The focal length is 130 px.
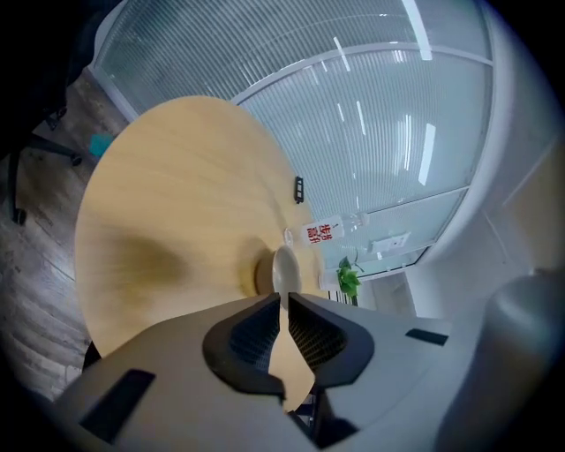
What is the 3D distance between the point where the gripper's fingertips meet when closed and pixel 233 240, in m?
0.125

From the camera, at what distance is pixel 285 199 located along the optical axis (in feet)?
1.515

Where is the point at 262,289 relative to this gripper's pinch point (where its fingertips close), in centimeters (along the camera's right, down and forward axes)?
(-4.1, 4.8, 9.5)

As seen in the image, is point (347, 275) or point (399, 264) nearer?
point (347, 275)

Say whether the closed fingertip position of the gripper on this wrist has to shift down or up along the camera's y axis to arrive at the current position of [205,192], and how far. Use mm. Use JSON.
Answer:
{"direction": "up", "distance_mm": 101}

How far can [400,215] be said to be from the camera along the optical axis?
103.3 cm

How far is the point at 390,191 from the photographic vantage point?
0.841 m

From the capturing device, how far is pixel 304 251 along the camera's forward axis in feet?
1.689

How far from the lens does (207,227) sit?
16.0cm

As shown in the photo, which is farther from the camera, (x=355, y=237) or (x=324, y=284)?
(x=355, y=237)

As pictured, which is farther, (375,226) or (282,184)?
(375,226)

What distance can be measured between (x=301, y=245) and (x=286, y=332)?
302 mm

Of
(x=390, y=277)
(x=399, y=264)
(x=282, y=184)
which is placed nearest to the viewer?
(x=282, y=184)

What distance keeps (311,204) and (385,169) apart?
1.902 ft

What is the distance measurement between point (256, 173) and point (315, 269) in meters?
0.502

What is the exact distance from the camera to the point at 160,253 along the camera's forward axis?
0.322 ft

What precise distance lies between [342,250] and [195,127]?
170.9 centimetres

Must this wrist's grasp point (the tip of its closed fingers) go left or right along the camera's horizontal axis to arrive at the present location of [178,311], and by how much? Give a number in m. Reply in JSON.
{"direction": "left", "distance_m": 0.109}

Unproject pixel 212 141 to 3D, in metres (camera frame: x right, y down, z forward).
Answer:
(-0.122, -0.149, 0.193)

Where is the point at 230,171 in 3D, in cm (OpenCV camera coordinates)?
(-9.6, -10.2, 22.7)

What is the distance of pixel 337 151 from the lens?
671mm

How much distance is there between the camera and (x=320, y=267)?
70.6 centimetres

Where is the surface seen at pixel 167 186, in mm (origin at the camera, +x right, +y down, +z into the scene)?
(-127, -44, 116)

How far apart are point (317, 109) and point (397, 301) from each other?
4.957m

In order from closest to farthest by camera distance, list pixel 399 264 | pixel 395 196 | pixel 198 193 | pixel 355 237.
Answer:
pixel 198 193
pixel 395 196
pixel 355 237
pixel 399 264

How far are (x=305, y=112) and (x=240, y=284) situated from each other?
75.1 cm

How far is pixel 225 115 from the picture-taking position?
240mm
